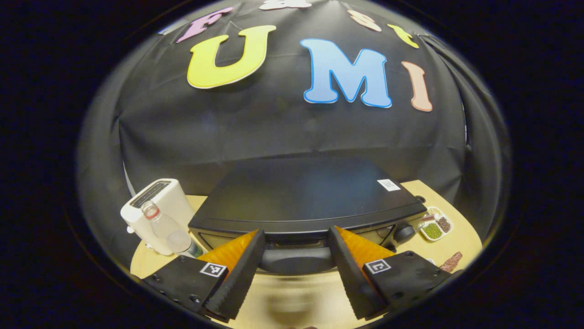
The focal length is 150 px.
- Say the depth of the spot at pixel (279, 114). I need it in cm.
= 42.7
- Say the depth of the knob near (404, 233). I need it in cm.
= 14.8
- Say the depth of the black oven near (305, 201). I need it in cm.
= 19.0
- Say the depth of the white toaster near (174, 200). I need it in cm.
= 31.2
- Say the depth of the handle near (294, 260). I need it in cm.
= 11.5
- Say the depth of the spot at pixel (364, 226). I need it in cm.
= 13.9
